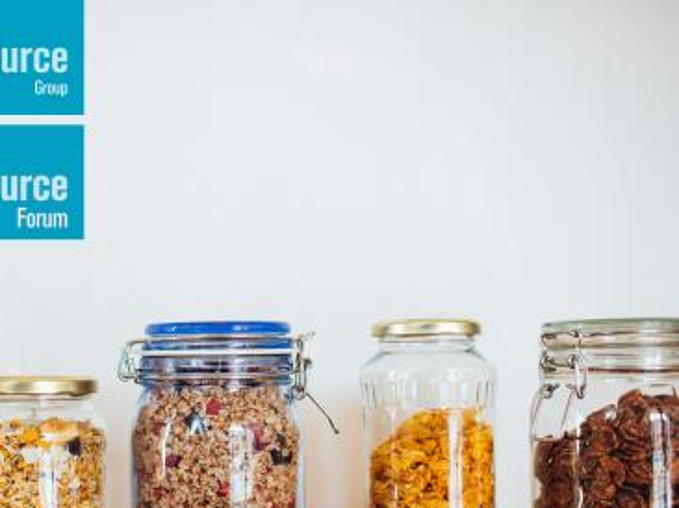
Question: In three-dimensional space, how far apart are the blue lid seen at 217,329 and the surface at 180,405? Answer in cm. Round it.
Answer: 5 centimetres

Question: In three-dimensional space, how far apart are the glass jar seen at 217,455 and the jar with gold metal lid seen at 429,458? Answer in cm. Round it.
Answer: 14 centimetres

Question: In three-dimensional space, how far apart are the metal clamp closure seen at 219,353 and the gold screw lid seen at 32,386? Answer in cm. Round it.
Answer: 12 centimetres

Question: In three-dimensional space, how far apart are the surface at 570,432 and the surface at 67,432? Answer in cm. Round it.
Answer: 33 centimetres

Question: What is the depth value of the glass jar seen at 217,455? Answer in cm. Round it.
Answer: 94 centimetres

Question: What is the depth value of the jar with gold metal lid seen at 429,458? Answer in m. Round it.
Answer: 0.96 metres

